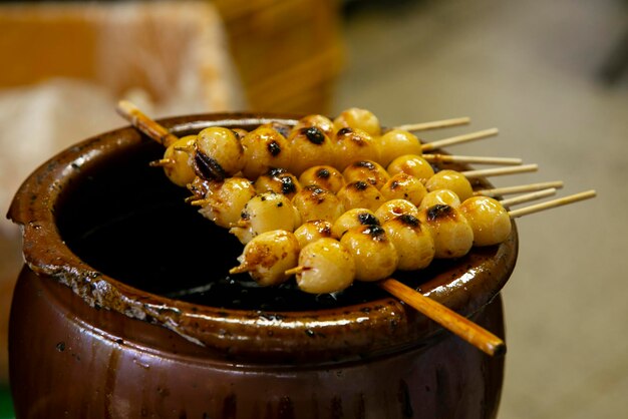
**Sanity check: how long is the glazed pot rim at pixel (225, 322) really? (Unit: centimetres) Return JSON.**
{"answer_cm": 23.4}

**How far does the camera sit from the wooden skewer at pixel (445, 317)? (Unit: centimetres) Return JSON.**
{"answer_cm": 57.1}

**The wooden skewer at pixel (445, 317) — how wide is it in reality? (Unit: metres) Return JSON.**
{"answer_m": 0.009}

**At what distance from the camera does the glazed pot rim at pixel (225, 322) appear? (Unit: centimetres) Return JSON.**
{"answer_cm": 56.1}

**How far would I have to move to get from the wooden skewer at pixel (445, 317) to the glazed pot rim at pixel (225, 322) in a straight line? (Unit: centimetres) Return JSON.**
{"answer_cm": 10.8}

